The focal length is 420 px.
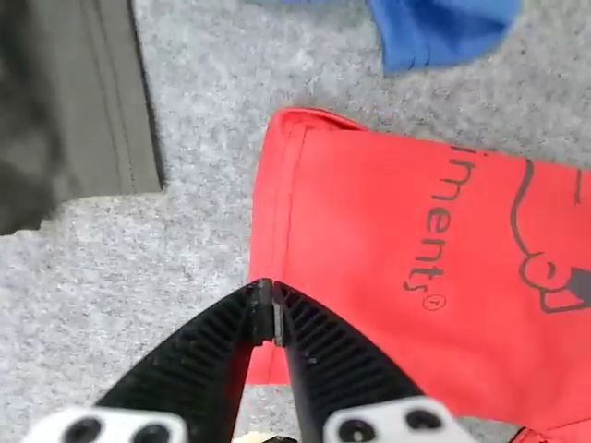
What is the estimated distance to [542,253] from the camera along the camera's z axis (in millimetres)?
198

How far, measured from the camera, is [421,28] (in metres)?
0.15

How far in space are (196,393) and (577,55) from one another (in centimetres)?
18.7

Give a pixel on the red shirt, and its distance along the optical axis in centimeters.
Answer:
(416, 250), 19.1 centimeters

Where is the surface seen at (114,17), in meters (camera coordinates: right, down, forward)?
(-0.064, -0.076, 0.159)

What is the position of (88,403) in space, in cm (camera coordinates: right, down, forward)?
(-12.0, 11.2, 25.6)

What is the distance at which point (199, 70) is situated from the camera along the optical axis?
17.0 centimetres

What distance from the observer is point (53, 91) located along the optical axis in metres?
0.17

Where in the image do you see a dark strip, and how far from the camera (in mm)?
[102, 102], 173 mm

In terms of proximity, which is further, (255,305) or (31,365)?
(31,365)

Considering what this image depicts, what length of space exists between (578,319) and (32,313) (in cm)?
28.1

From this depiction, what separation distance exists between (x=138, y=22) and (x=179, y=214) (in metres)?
0.08

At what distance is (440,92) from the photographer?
0.17m

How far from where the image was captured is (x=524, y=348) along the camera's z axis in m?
0.22

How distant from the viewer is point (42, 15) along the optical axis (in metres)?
0.16

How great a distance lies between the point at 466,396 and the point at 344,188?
5.36 inches

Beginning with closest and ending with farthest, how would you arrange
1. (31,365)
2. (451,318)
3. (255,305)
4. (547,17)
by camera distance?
(255,305)
(547,17)
(451,318)
(31,365)

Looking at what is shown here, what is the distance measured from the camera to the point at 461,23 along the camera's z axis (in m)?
0.15

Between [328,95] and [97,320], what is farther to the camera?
[97,320]
